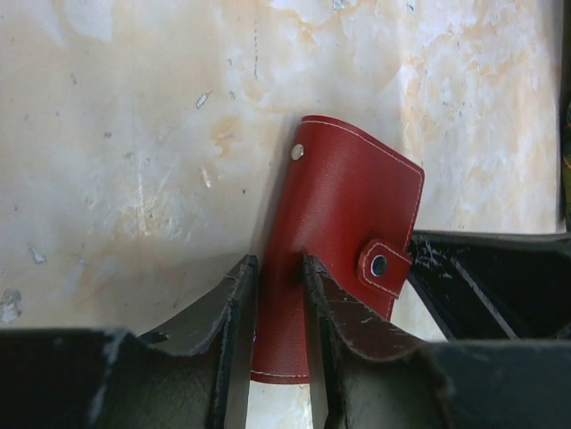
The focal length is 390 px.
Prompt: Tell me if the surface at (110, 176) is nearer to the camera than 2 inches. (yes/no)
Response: No

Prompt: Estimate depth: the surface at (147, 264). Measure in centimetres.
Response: Roughly 12.7 centimetres

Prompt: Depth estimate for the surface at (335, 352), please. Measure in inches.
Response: Roughly 2.9 inches

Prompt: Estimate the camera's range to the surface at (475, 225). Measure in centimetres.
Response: Roughly 27.7 centimetres

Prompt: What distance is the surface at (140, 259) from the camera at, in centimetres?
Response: Roughly 12.5 centimetres

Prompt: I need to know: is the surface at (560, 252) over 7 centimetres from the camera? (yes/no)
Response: Yes

